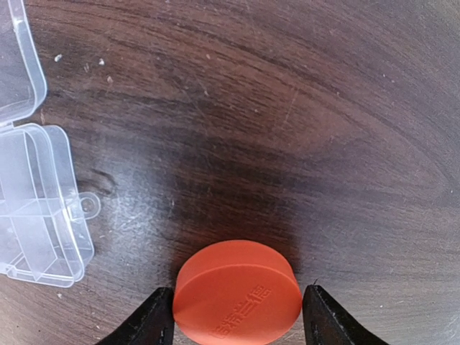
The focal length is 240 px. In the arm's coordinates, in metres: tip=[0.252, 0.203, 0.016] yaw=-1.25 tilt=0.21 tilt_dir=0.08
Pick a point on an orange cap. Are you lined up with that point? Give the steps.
Orange cap: at (238, 296)
Going straight down, the gripper lands at: (237, 301)
Error right in the image ≈ 0.000 m
Error up in the image ≈ 0.013 m
Image right, in the arm's axes = (cos(yaw), sin(yaw)) = (cos(-1.25), sin(-1.25)) = (0.315, -0.949)
Image up, in the arm's axes = (-sin(yaw), cos(yaw)) = (0.949, 0.315)
Move = error right × image right + error up × image up = 0.000 × (0.315, -0.949) + 0.013 × (0.949, 0.315) = (0.012, 0.004) m
Target = tip + move = (0.252, 0.203) + (0.012, 0.004) = (0.264, 0.207) m
Distance to move = √(0.012² + 0.004²) = 0.013 m
Lined up (within 0.02 m)? 0.013 < 0.02, so yes
